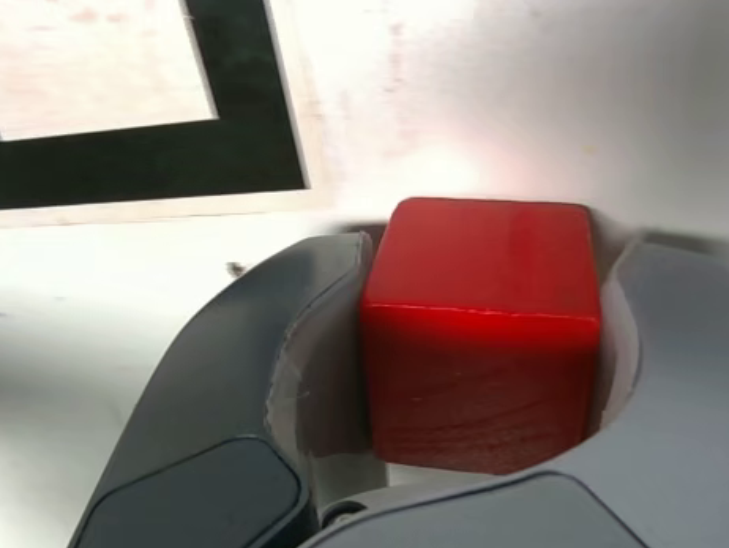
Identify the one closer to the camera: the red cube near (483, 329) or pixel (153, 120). The red cube near (483, 329)
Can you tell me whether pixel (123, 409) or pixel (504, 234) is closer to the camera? Pixel (504, 234)
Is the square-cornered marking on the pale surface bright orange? No, the square-cornered marking is black or very dark, not bright orange.
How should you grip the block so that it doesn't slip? Squeeze opposite flat sides evenly.
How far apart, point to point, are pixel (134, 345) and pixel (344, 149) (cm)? Around 9.5 centimetres
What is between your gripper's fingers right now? A red block.
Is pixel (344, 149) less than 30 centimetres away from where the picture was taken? Yes
